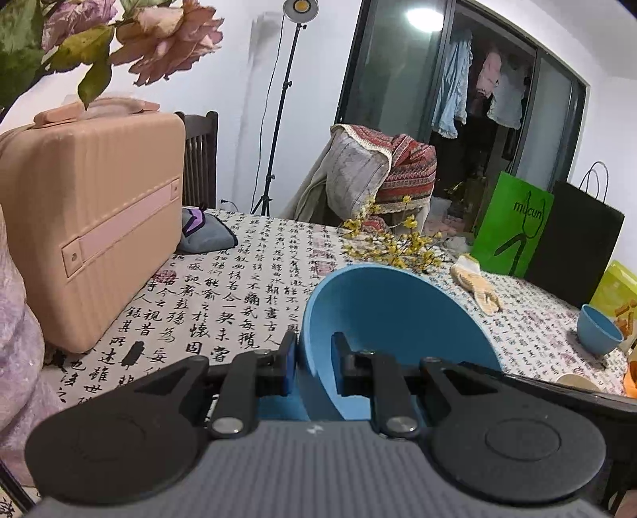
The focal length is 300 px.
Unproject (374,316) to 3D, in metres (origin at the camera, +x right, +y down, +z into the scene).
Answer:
(0.045, 0.039, 0.220)

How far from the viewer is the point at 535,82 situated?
5.722ft

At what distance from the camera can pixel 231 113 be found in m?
1.45

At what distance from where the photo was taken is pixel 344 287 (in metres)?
0.20

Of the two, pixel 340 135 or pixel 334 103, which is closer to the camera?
pixel 340 135

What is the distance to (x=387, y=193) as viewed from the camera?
1.20 metres

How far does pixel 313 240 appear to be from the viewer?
2.205ft

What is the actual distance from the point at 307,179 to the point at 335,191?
0.804 feet

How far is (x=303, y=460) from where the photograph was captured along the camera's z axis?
0.05 meters

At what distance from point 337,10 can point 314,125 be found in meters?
0.87

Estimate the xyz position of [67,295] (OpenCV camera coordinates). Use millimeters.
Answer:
(-231, 29, 204)

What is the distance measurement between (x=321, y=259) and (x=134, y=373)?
1.355ft

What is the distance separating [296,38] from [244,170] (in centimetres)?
93.7

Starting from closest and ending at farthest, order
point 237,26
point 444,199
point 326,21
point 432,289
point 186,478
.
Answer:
point 186,478, point 432,289, point 237,26, point 326,21, point 444,199

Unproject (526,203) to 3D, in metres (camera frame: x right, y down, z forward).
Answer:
(0.569, -0.166, 0.643)

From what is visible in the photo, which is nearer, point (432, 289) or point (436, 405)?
point (436, 405)

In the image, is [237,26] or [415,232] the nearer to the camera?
[415,232]

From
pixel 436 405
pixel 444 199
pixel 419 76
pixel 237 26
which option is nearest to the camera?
pixel 436 405

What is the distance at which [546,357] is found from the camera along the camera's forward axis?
424 mm

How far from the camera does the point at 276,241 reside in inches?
24.61

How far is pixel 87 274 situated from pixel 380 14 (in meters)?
2.35

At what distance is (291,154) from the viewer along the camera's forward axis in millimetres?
1847

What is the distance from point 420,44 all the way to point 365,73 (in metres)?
0.53
